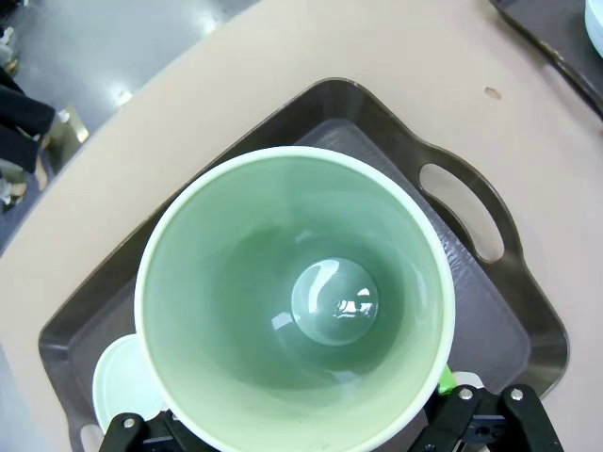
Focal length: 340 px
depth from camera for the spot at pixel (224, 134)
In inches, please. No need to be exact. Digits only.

11

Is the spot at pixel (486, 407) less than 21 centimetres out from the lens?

Yes

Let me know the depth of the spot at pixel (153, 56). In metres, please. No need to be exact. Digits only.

1.32

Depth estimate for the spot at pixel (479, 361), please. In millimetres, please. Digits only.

227

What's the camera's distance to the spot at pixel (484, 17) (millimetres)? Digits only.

288

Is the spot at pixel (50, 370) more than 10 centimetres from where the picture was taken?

Yes

